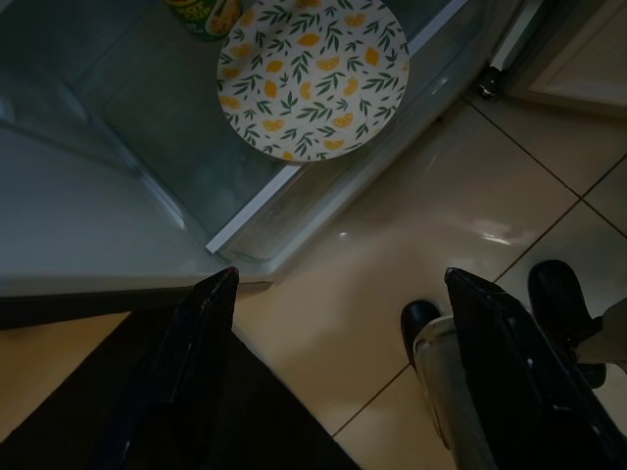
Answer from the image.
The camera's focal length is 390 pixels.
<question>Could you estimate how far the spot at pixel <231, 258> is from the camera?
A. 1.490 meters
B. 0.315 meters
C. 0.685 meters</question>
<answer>B</answer>
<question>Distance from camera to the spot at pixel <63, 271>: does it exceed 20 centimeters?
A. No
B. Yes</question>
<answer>A</answer>
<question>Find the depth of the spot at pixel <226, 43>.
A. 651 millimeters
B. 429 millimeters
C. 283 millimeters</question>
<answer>C</answer>
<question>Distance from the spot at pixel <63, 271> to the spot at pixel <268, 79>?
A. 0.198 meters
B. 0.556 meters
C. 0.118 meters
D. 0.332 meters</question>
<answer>A</answer>
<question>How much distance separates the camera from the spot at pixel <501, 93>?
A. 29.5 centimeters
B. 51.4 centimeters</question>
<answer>B</answer>
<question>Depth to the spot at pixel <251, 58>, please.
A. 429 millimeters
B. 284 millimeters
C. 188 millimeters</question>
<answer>B</answer>
